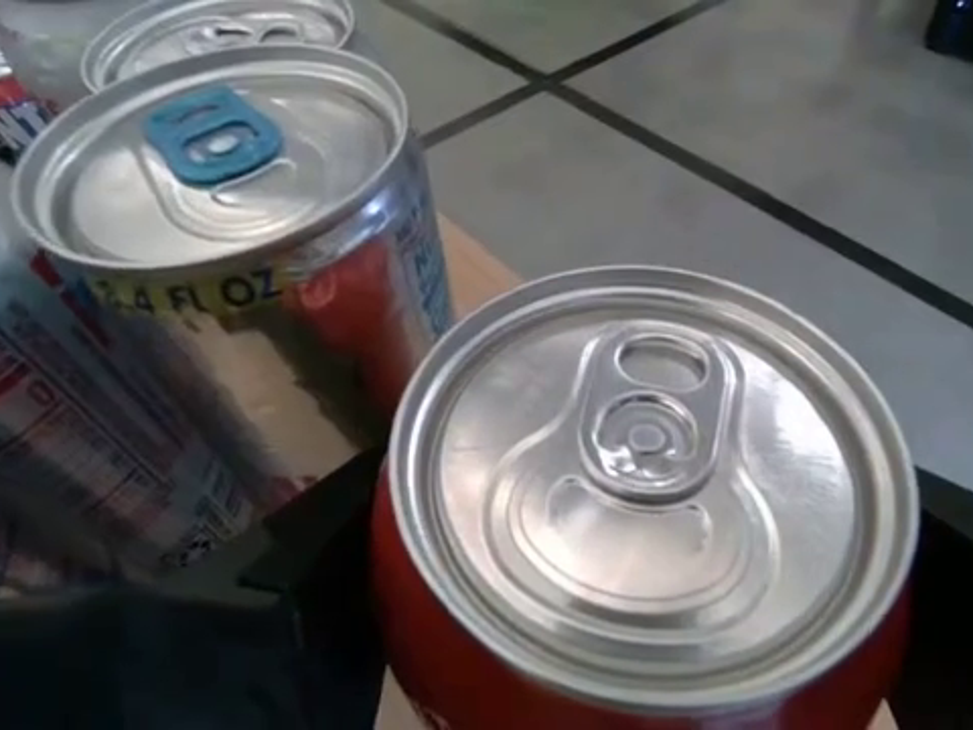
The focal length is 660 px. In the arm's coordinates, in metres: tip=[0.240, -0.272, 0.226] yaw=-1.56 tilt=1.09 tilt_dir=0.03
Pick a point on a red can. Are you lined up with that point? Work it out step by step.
Red can: pixel (647, 487)
Spot straight below the gripper: (606, 478)
Offset right in the image ≈ 0.002 m
Offset up in the image ≈ -0.022 m
Image right, in the arm's axes = (cos(yaw), sin(yaw)) = (cos(-1.56), sin(-1.56)) = (0.011, -1.000)
Image up, in the arm's axes = (-sin(yaw), cos(yaw)) = (1.000, 0.011)
Move = offset right * image right + offset up * image up = 0.002 * (0.011, -1.000) + (-0.022) * (1.000, 0.011) = (-0.022, -0.002) m
New position = tip + move = (0.240, -0.272) + (-0.022, -0.002) = (0.218, -0.274) m
Distance to move = sqrt((-0.022)^2 + (-0.002)^2) = 0.022 m
Lined up (within 0.02 m)? 0.022 >= 0.02, so no
